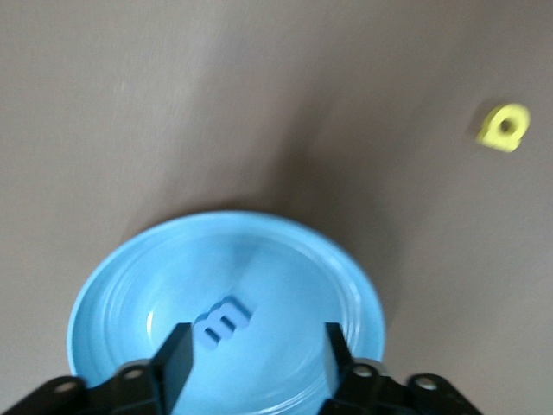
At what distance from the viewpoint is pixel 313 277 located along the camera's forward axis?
0.716ft

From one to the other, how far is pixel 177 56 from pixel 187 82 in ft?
0.04

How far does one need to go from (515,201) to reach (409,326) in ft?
0.37

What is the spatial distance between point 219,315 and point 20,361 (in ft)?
0.47

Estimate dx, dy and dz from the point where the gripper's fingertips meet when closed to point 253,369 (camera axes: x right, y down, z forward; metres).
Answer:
(-0.008, 0.052, 0.077)

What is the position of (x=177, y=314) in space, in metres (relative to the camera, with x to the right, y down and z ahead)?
(-0.067, 0.068, 0.221)

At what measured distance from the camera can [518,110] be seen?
199 millimetres

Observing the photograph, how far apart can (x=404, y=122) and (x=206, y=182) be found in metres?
0.12

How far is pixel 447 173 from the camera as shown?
21.2 cm

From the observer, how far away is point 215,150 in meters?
0.19

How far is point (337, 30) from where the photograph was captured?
0.594 feet

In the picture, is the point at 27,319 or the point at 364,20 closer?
the point at 364,20

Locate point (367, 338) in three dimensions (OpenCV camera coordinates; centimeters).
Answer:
(6.0, 8.5, 22.4)

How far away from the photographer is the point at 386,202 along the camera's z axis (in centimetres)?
21.4

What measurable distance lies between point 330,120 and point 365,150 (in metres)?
0.03

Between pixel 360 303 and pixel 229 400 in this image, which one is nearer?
pixel 360 303

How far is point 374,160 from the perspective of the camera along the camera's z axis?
205 mm

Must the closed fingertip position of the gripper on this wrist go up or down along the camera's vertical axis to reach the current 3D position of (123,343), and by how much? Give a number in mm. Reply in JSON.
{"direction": "down", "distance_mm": 26}

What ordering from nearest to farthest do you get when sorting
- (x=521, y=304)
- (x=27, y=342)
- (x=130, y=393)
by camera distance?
1. (x=130, y=393)
2. (x=27, y=342)
3. (x=521, y=304)

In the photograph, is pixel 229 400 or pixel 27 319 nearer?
pixel 27 319

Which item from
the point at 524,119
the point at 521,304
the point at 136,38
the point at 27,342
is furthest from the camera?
the point at 521,304

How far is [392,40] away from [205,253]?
165 millimetres

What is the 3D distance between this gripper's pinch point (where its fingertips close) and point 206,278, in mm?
65

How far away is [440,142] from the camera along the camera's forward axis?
20.6 centimetres

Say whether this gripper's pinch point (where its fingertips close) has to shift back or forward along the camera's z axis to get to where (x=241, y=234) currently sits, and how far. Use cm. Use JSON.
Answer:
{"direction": "forward", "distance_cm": 3.8}

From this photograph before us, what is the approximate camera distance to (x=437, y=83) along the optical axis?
19.4cm

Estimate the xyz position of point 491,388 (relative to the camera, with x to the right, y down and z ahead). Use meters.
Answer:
(0.175, 0.146, 0.274)
